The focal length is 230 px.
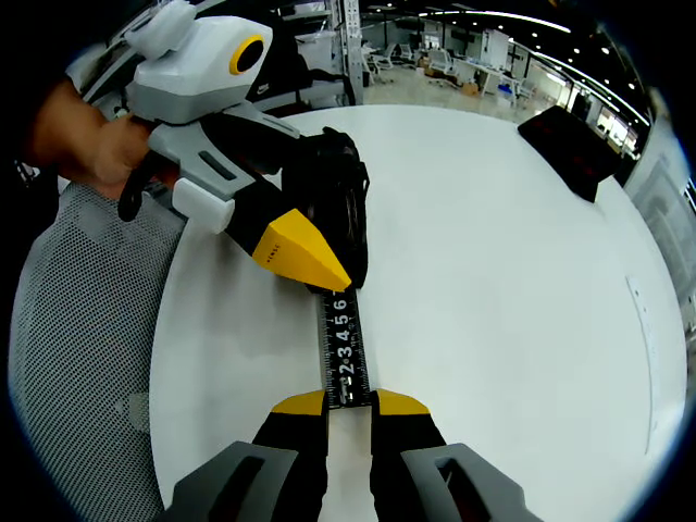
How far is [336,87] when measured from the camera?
66.4 cm

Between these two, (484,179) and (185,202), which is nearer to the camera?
(185,202)

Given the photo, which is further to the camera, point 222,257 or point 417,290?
point 222,257

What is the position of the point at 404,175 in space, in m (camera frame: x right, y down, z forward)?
(0.056, -0.108, 0.223)

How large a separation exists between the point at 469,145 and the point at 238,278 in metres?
0.340

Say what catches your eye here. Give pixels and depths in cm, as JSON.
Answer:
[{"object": "tape measure", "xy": [339, 201], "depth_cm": 11.9}, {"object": "blade", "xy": [346, 348], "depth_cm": 11.5}]

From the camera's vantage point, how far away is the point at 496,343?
0.133m

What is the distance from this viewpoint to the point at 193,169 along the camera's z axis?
3.16 inches

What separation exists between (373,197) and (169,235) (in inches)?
9.22

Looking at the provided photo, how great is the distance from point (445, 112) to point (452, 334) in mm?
426

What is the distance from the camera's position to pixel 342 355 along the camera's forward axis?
0.113 m

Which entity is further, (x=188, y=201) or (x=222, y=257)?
(x=222, y=257)

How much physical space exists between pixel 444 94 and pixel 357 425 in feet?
13.216

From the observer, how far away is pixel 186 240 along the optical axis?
8.03 inches

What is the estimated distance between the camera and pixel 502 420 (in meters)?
0.106

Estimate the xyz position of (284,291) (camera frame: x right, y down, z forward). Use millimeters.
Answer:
(-49, 11, 164)

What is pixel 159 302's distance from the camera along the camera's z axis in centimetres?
17.8

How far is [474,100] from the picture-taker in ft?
7.961
